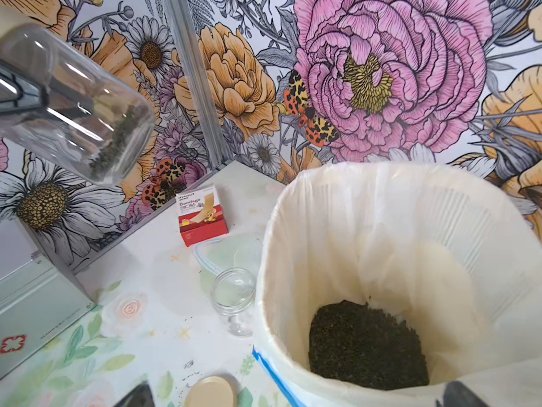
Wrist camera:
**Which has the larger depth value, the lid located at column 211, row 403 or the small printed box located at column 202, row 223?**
The small printed box

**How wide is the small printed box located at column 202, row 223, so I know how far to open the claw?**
~10.1 cm

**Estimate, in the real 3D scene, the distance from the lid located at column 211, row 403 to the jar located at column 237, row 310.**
~13.6 cm

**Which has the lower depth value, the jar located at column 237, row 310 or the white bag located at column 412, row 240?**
The white bag

